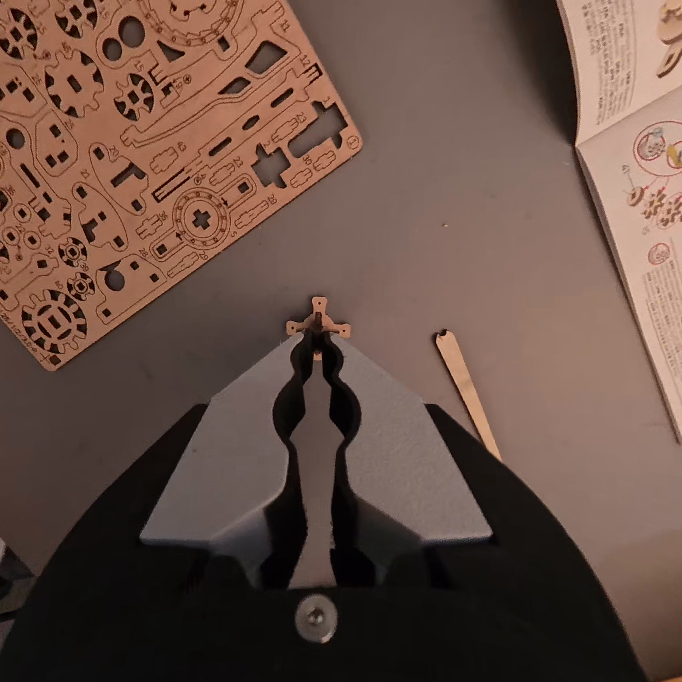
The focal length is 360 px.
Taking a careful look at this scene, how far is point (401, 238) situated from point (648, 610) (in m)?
0.253

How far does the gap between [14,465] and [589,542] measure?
31.3 centimetres

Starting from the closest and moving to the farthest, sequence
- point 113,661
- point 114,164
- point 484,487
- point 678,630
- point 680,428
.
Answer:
point 113,661 → point 484,487 → point 114,164 → point 680,428 → point 678,630

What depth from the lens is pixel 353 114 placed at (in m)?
0.154

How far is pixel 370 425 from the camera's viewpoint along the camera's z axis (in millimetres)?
88

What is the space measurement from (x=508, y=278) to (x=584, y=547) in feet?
0.508

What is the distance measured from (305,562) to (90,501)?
12.4cm

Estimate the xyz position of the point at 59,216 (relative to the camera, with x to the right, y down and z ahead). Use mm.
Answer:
(-124, -54, 156)

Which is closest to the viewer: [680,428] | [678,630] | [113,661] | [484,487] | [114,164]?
[113,661]

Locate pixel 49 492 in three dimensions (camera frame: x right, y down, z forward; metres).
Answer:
(-0.160, 0.084, 0.185)

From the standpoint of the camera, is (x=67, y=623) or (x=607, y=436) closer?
(x=67, y=623)

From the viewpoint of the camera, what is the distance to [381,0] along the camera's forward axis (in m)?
0.147

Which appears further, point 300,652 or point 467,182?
point 467,182

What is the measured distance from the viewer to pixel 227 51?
14.7 cm

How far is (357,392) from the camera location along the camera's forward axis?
99mm

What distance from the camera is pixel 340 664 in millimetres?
43

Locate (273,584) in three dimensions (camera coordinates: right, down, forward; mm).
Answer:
(-40, 141, 198)

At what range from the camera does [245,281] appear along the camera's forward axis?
166 millimetres

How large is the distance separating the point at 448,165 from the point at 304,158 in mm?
60

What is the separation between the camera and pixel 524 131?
157 mm

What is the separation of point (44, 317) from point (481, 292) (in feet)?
0.667

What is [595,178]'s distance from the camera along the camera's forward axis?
15.9 centimetres

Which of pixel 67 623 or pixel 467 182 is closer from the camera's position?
pixel 67 623
